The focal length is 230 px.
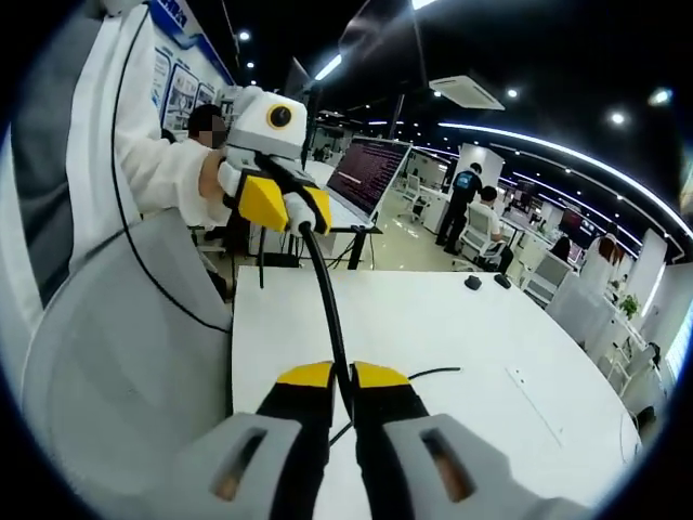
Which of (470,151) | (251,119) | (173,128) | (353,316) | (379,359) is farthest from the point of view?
(470,151)

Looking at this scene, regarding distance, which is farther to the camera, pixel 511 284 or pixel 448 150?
pixel 448 150

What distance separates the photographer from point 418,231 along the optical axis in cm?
401.0

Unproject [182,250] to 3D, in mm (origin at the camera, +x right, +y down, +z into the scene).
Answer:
(-245, -16, 277)

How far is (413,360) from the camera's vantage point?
0.42 metres

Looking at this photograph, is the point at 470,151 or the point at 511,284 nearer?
the point at 511,284

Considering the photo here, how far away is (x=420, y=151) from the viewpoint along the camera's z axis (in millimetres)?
5092

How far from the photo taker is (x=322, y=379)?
90 millimetres

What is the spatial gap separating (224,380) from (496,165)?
6.59m

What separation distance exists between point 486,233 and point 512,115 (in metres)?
2.48

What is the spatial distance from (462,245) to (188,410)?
354.8 cm

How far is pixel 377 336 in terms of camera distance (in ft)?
1.50

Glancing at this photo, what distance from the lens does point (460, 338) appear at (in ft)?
1.64

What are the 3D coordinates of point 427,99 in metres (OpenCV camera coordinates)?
(1.622, -3.293, 3.558)

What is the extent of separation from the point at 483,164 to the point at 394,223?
3.15 meters

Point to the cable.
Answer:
(325, 294)

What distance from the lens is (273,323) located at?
0.42 m

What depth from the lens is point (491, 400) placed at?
1.097 ft
